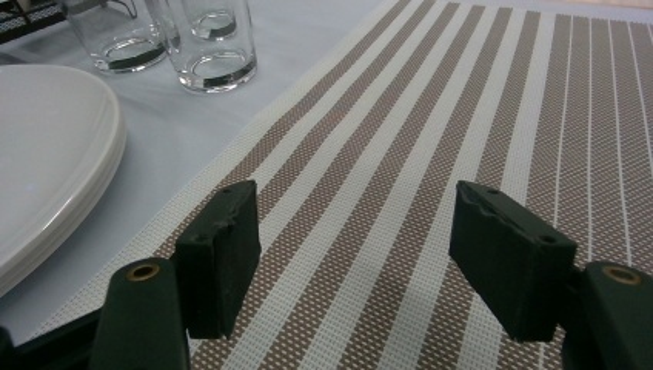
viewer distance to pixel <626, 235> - 0.136 m.
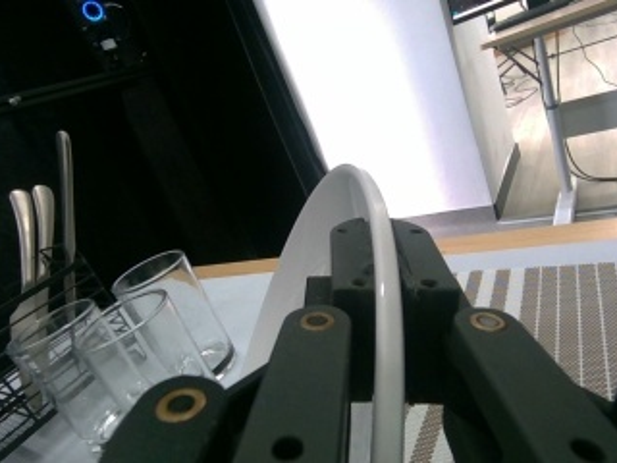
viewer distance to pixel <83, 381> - 0.317 m.
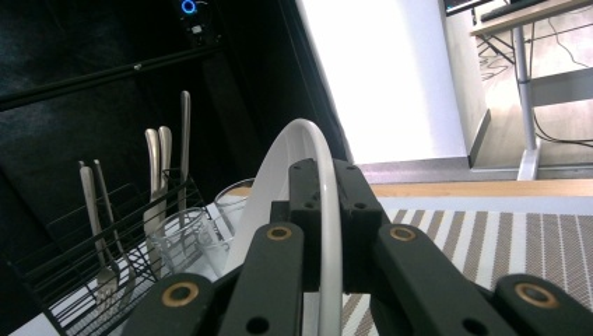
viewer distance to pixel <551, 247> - 0.264 m.
